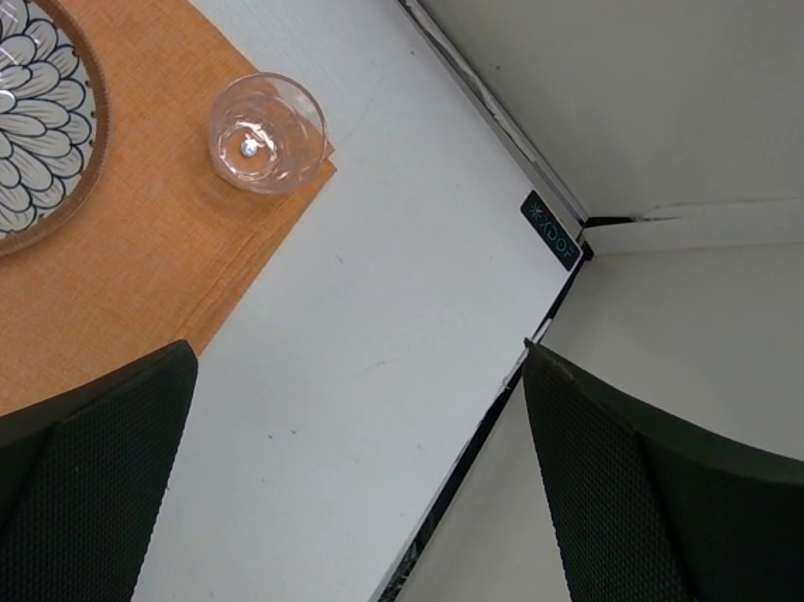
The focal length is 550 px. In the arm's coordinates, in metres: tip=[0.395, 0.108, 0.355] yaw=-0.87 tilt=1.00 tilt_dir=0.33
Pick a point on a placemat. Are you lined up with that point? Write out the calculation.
Placemat: at (165, 246)
Where the gripper would land if it went straight down: (167, 318)
Error right in the image ≈ -0.001 m
Error up in the image ≈ 0.057 m
Image right, in the arm's axes = (cos(yaw), sin(yaw)) = (cos(-0.87), sin(-0.87)) = (0.645, -0.764)
Image up, in the arm's axes = (-sin(yaw), cos(yaw)) = (0.764, 0.645)
Move = error right × image right + error up × image up = -0.001 × (0.645, -0.764) + 0.057 × (0.764, 0.645) = (0.043, 0.038) m
Goal = tip + move = (0.395, 0.108) + (0.043, 0.038) = (0.438, 0.146) m
Length of the move = √(0.043² + 0.038²) = 0.057 m
Lined up (within 0.02 m)? 0.057 ≥ 0.02, so no
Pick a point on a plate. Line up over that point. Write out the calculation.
Plate: at (19, 100)
Where the gripper would land if it went straight down: (167, 318)
Error right in the image ≈ -0.101 m
Error up in the image ≈ 0.153 m
Image right, in the arm's axes = (cos(yaw), sin(yaw)) = (cos(-0.87), sin(-0.87)) = (0.645, -0.764)
Image up, in the arm's axes = (-sin(yaw), cos(yaw)) = (0.764, 0.645)
Move = error right × image right + error up × image up = -0.101 × (0.645, -0.764) + 0.153 × (0.764, 0.645) = (0.052, 0.176) m
Goal = tip + move = (0.395, 0.108) + (0.052, 0.176) = (0.447, 0.284) m
Length of the move = √(0.052² + 0.176²) = 0.184 m
Lined up already (within 0.02 m)? 0.184 ≥ 0.02, so no
